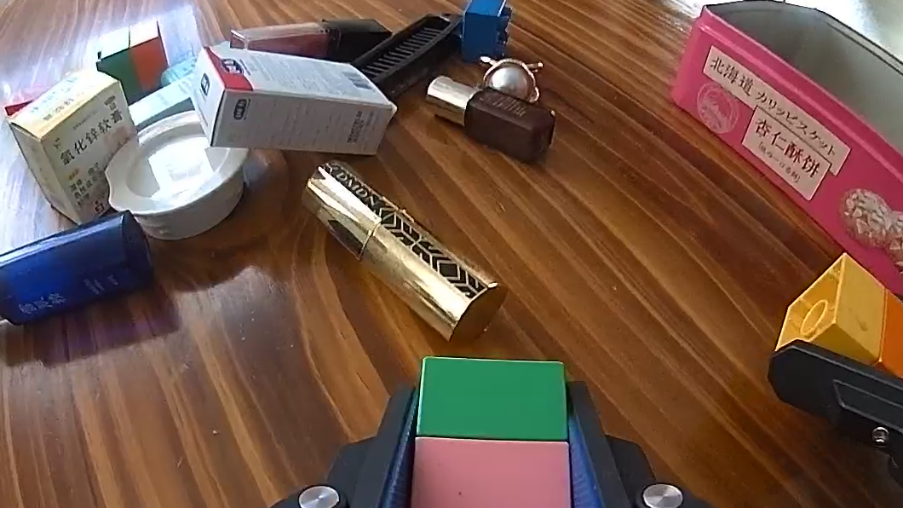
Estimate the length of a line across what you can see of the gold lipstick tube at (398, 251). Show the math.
True size ≈ 2.1 cm
Opposite edges: (379, 276), (419, 225)
Apparent size = √((419 − 379)² + (276 − 225)²) = 65 px
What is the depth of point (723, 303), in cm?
18.3
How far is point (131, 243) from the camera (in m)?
0.15
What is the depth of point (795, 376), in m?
0.12
